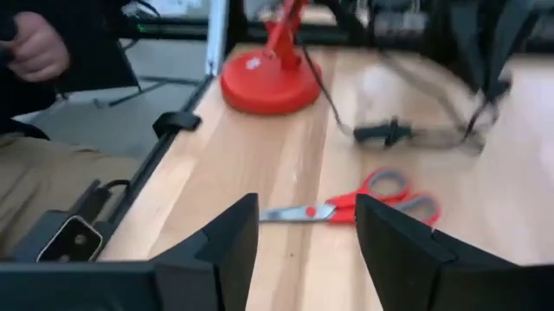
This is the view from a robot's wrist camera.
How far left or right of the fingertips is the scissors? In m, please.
0.043 m right

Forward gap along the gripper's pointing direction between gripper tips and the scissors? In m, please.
0.132 m

